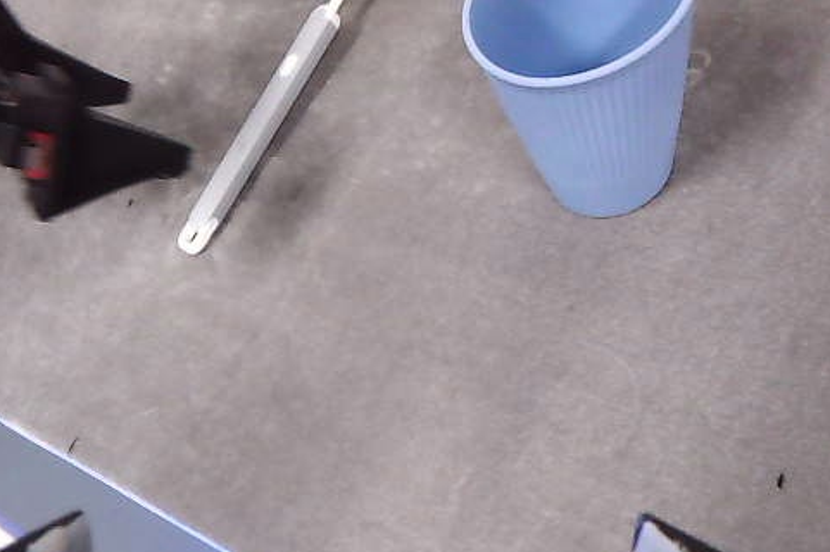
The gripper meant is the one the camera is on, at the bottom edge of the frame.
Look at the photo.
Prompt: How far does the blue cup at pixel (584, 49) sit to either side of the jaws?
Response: right 9.7 centimetres

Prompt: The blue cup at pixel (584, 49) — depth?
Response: 34.5 centimetres

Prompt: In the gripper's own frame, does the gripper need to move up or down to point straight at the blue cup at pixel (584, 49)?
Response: up

